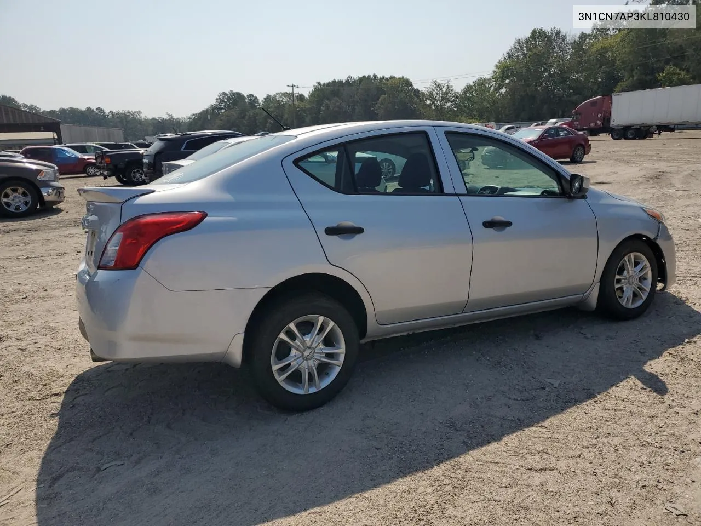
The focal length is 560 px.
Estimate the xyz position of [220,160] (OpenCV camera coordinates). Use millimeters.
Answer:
(-877, -693, 3754)

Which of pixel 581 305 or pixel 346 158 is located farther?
pixel 581 305

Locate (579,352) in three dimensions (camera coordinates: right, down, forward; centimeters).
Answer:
(175, 68, 424)

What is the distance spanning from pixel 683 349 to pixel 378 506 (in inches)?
115

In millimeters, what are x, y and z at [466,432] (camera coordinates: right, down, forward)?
(667, 972, 3191)

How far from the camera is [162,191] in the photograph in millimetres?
3230

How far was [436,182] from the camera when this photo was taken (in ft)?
12.8

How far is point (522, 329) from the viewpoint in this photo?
477 centimetres

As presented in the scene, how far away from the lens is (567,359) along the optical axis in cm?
412

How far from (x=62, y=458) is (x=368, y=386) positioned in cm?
189

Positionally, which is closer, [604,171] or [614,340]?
[614,340]

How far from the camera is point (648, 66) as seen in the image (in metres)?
69.6

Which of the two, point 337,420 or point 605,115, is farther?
point 605,115

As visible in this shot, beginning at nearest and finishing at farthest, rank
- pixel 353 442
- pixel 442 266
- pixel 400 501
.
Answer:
pixel 400 501 → pixel 353 442 → pixel 442 266

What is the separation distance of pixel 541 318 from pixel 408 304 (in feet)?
6.14

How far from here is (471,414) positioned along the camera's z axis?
3.39 meters

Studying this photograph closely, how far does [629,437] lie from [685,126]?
4888cm

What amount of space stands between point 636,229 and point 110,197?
13.4ft

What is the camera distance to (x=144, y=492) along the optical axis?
274cm

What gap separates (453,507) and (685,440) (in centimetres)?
143

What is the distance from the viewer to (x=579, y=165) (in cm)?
2062

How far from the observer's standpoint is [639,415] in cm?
331

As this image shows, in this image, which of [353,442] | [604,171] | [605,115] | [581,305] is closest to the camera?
[353,442]
